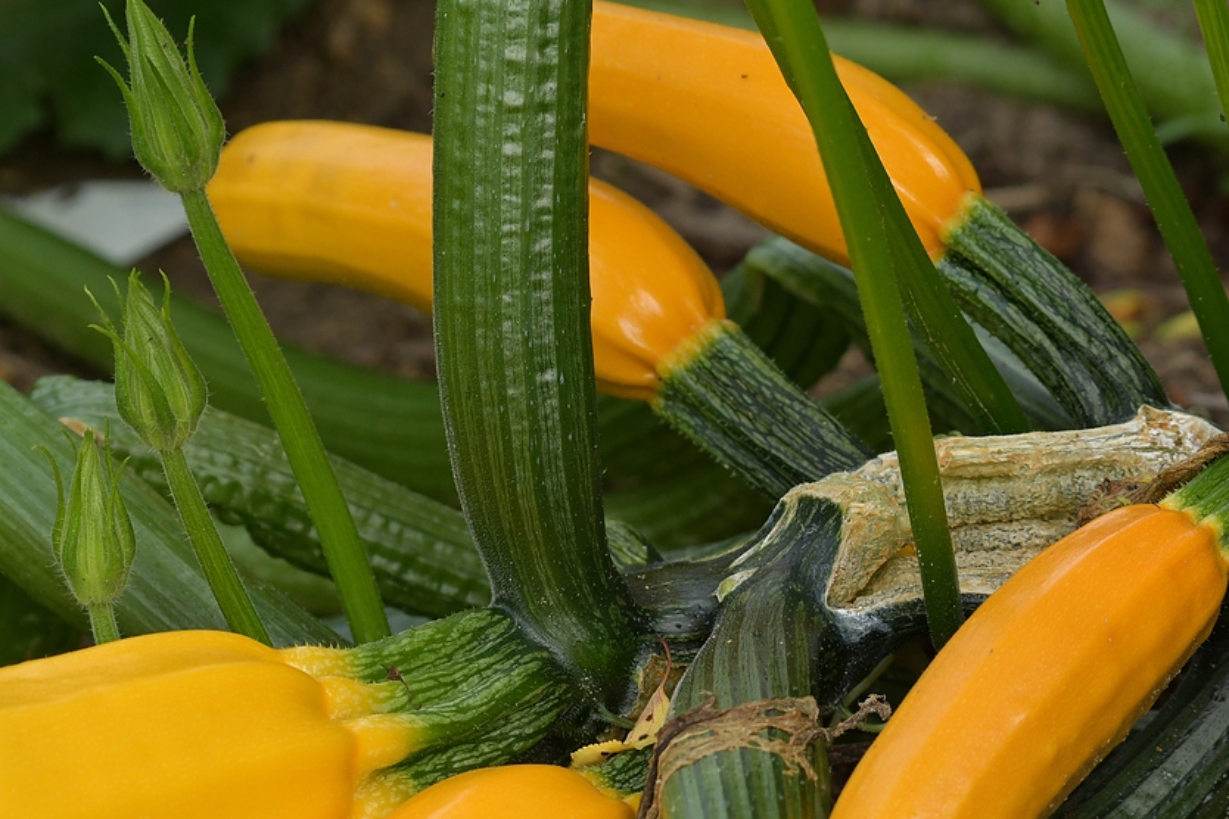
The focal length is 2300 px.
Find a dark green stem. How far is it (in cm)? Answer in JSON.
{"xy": [293, 429], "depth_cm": 56.4}
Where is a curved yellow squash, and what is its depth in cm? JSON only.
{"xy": [388, 236], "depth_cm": 66.8}
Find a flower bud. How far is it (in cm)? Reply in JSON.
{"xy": [167, 102], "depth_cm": 51.6}
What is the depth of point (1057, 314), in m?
0.622
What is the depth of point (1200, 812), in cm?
57.5
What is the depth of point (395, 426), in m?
0.818
